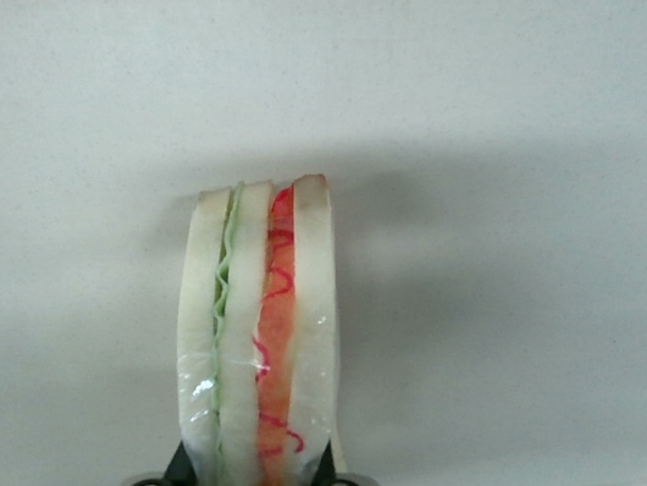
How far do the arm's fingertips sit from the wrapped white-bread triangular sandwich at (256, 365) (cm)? 5.2 centimetres
